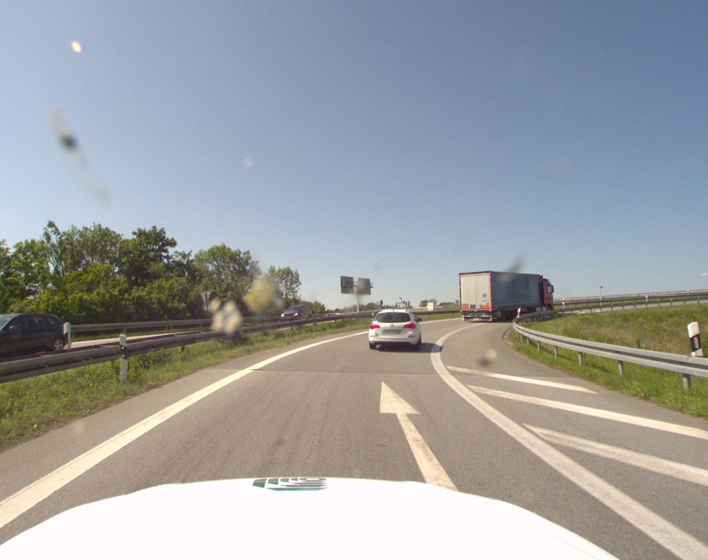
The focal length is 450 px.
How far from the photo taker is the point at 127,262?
115 ft

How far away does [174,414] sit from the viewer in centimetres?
609

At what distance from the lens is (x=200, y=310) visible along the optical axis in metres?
35.6

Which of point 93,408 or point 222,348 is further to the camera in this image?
point 222,348

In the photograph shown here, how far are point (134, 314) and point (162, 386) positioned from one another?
76.2 feet

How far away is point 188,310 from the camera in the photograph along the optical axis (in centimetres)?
3440

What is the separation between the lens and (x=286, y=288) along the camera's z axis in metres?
61.6

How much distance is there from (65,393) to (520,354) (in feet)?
45.1

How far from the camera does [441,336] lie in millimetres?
23922

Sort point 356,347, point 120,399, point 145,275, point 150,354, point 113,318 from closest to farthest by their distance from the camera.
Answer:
point 120,399
point 150,354
point 356,347
point 113,318
point 145,275

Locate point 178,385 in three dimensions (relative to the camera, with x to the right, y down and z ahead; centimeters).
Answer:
(-343, 203, 821)

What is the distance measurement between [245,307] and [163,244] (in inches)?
410

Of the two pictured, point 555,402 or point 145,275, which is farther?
point 145,275

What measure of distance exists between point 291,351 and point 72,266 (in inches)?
894

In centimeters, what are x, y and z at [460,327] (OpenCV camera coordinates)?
(678, 322, 3143)

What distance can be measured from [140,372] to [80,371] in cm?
121

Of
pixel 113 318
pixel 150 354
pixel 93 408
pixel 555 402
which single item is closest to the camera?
pixel 93 408

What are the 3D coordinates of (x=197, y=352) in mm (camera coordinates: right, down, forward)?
(-4908, 2213, 13289)

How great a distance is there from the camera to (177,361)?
11.0 metres

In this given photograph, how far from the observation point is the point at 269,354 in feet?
47.2

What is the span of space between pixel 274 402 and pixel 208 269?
39919mm

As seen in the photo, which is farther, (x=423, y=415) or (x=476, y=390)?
(x=476, y=390)

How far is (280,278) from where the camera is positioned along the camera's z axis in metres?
61.1
